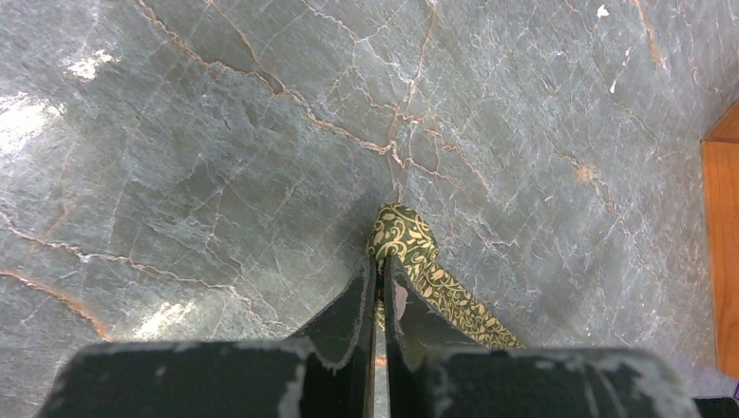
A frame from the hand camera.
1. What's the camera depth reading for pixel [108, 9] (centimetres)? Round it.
13 cm.
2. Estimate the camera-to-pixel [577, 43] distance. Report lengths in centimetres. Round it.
23 cm.
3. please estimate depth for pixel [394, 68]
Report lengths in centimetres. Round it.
18 cm.
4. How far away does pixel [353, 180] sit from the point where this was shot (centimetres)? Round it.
18 cm.
